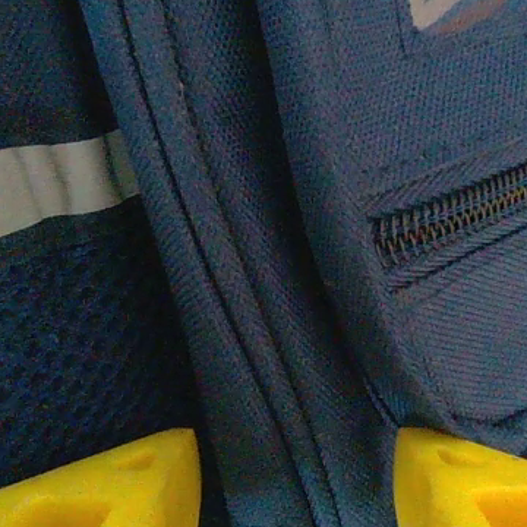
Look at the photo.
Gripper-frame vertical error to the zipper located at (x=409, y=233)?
3.4 cm up

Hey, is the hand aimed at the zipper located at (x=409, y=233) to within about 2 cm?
no

